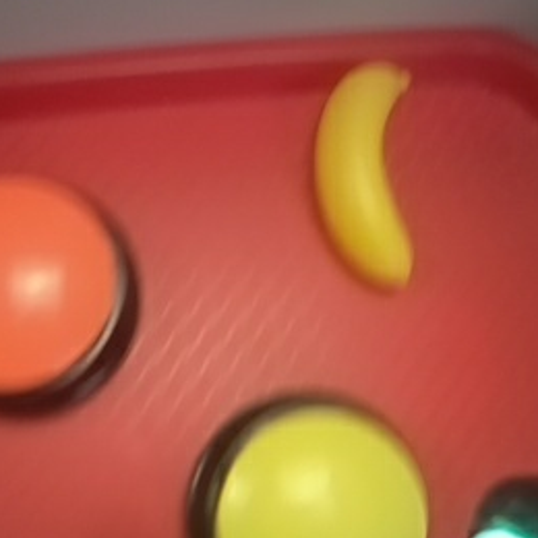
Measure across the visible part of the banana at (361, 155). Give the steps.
True span: about 8.6 cm
Edges: (359, 67), (364, 278)
Span in pixels = sqrt((364 - 359)^2 + (278 - 67)^2) = 211 px
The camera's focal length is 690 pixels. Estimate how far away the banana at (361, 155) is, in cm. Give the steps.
Depth = focal length * true span / span in pixels = 690 * 8.6 / 211 = 28.1 cm
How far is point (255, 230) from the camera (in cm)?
27.6
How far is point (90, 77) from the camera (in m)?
0.268
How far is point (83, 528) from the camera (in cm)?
25.1
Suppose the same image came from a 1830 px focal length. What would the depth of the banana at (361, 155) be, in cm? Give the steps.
Depth = focal length * true span / span in pixels = 1830 * 8.6 / 211 = 74.6 cm
